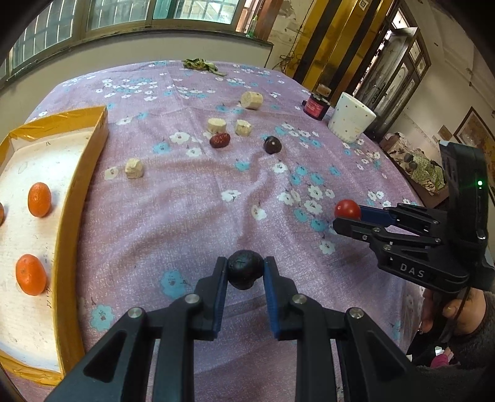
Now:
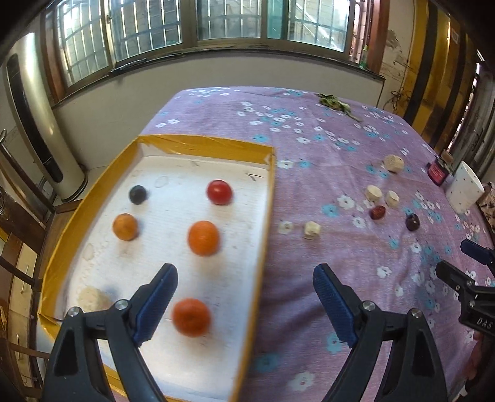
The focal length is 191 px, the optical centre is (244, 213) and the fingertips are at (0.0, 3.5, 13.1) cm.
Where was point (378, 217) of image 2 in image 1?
[221, 144]
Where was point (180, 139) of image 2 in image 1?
[37, 124]
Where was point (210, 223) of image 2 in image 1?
[41, 184]
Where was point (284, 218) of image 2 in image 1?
[111, 165]
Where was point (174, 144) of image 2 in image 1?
[33, 131]
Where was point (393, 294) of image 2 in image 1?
[249, 217]
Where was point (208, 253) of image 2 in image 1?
[43, 213]
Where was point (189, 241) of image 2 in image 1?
[29, 207]
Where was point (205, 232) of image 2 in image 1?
[35, 193]
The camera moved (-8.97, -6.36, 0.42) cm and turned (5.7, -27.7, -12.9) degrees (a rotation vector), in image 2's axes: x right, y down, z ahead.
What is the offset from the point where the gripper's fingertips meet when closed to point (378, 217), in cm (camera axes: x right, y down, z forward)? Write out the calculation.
In image 1: (221, 144)
Lens distortion: too large to triangulate
Depth ≈ 22.0 cm
Right of the camera ≈ 18.8 cm
Down from the camera ≈ 0.6 cm
Offset = (right, down, depth) - fingertips = (18.8, 0.6, 22.0) - (0.0, 3.5, 13.1) = (18.8, -2.9, 8.9) cm
Would closing now pinch that exact spot? no
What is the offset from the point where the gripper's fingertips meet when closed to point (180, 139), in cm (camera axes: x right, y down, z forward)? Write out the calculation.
In image 1: (37, 124)
Lens distortion: too large to triangulate
Depth ≈ 26.7 cm
Right of the camera ≈ -9.8 cm
Down from the camera ≈ -11.3 cm
Offset = (right, down, depth) - fingertips = (-9.8, -11.3, 26.7) - (0.0, 3.5, 13.1) = (-9.8, -14.8, 13.6) cm
Would closing now pinch that exact spot? no
